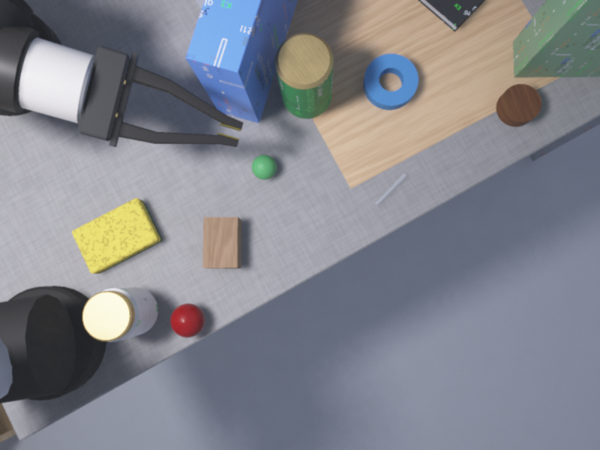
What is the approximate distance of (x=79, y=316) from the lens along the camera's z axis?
67.8 cm

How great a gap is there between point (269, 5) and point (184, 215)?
28.7cm

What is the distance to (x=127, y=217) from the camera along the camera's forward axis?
27.50 inches

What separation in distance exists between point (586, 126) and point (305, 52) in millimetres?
883

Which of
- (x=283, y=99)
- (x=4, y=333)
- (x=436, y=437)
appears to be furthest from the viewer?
(x=436, y=437)

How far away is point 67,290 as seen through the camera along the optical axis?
688 mm

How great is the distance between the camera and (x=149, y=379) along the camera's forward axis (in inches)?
60.25

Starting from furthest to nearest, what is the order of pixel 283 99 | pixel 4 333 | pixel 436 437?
pixel 436 437, pixel 283 99, pixel 4 333

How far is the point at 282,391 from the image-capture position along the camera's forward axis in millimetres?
1512

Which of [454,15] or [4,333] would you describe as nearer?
[4,333]

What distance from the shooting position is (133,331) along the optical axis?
632 mm

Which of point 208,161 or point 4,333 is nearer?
point 4,333

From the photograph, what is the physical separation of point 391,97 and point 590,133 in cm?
110.5

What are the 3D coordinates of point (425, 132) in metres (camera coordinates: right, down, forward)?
(0.166, -0.123, 0.718)

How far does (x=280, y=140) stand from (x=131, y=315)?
0.962 feet

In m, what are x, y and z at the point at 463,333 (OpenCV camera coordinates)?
(0.455, 0.301, 1.507)

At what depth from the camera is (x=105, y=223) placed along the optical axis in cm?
69.9

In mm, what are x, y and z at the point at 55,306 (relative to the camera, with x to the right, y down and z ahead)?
(-275, 92, 612)

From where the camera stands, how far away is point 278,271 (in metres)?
0.708

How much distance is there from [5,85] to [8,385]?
0.291m

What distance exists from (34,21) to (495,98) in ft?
2.034

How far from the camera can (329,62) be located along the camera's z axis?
0.607 metres
